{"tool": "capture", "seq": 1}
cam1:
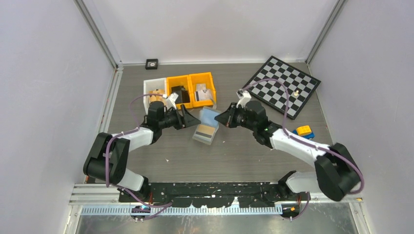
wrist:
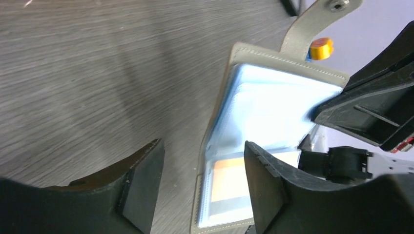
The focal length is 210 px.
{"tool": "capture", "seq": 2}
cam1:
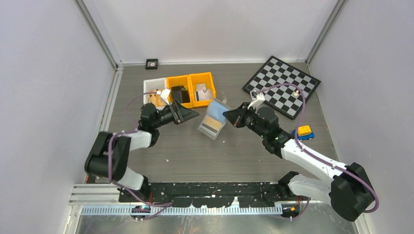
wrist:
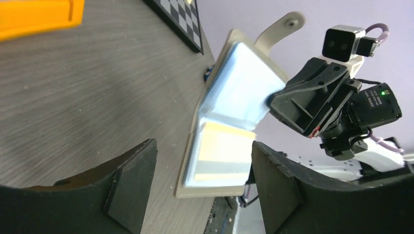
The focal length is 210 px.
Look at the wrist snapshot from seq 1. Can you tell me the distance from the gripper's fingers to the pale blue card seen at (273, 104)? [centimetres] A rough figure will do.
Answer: 6
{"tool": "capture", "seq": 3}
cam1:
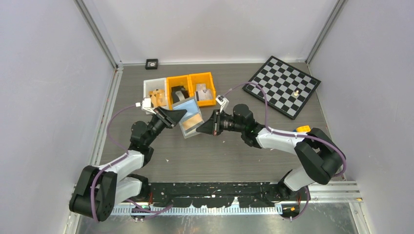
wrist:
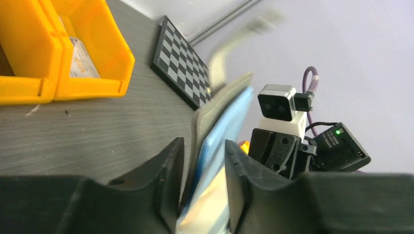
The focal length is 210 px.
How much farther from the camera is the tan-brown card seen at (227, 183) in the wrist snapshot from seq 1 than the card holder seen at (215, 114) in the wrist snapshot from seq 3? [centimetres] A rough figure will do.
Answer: 4
